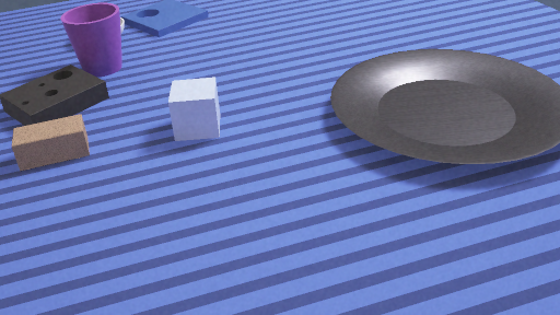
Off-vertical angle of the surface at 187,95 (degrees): 88
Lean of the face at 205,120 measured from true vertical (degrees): 0
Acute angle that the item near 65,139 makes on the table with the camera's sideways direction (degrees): 20
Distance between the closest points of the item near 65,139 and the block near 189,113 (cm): 9
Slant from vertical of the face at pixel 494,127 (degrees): 90
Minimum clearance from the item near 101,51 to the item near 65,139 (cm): 14
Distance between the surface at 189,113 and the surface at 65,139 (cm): 13
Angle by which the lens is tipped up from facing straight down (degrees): 55
